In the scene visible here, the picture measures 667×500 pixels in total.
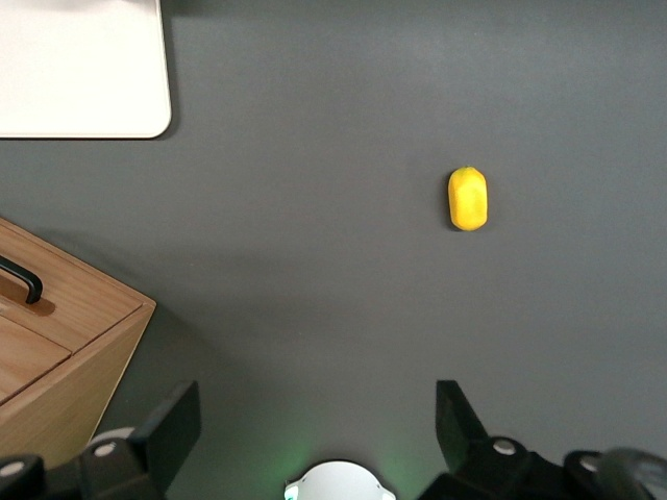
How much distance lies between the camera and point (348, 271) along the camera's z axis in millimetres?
578

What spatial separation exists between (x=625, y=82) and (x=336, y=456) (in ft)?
2.241

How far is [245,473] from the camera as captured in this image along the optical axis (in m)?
0.681

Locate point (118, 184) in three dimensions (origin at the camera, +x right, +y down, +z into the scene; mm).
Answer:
(-307, -92, 557)

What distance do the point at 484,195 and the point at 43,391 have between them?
20.59 inches

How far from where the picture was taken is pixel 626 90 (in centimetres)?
50.0

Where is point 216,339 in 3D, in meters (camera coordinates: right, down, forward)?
(-0.187, 0.136, 0.616)

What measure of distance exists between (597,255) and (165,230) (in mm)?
612

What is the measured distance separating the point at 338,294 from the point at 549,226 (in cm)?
30.9

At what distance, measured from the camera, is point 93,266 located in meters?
0.591

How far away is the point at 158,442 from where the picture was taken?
11.0cm

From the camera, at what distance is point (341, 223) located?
0.560 meters

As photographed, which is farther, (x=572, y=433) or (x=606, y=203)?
(x=572, y=433)

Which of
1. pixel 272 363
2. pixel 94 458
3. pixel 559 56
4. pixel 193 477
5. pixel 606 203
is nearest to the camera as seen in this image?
pixel 94 458

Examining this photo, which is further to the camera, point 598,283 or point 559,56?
point 598,283

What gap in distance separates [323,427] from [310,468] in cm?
8.6

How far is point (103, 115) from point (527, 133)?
22.00 inches

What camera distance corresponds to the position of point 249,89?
20.36 inches

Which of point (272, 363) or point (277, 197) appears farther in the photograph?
point (272, 363)

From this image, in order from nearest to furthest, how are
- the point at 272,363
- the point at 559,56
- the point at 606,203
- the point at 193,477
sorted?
the point at 559,56
the point at 606,203
the point at 272,363
the point at 193,477

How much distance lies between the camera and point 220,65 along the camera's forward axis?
511 mm

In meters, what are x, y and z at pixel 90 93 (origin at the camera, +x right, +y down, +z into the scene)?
(-0.327, -0.207, 0.523)

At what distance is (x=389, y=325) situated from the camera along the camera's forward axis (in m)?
0.598
